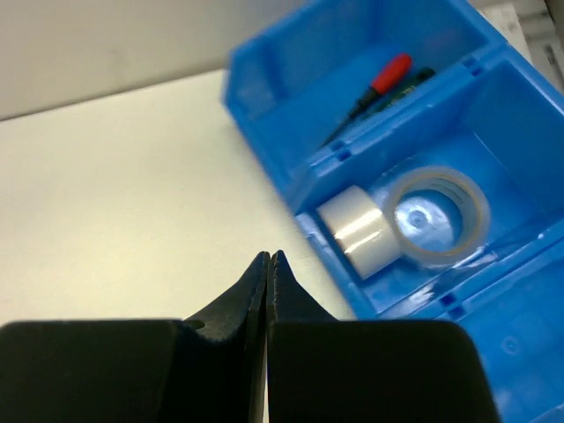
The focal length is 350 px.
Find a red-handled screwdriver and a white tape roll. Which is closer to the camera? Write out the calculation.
Red-handled screwdriver: pixel (394, 70), depth ≈ 40.6 cm
White tape roll: pixel (361, 229), depth ≈ 30.8 cm
Depths: 30.8 < 40.6
Answer: white tape roll
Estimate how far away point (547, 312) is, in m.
0.341
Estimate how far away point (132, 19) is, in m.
0.390
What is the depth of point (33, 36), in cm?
39.0
